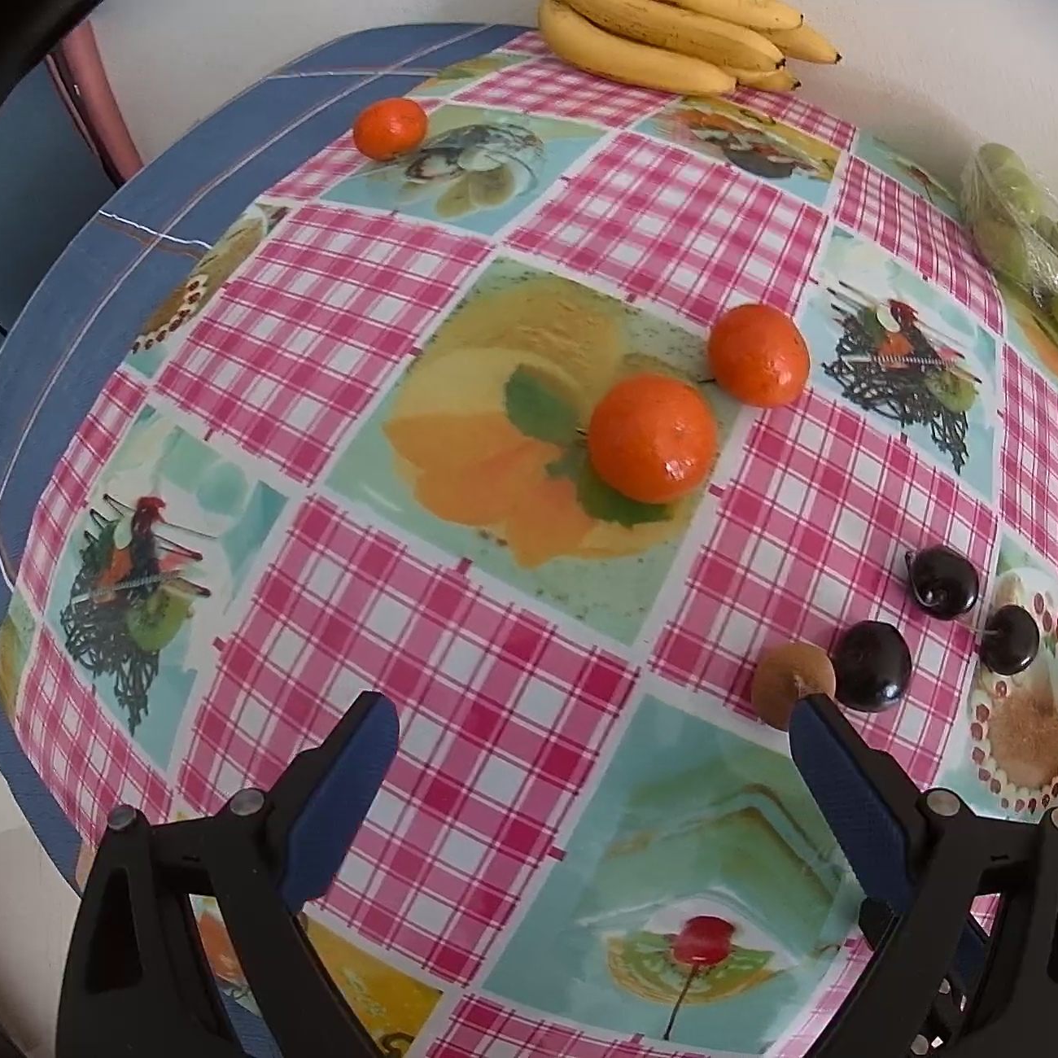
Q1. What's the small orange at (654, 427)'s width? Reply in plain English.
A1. About 37 mm.

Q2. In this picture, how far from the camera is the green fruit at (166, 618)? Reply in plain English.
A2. It's roughly 132 mm from the lens.

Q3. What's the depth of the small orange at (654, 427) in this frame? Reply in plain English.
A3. I'd say 130 mm.

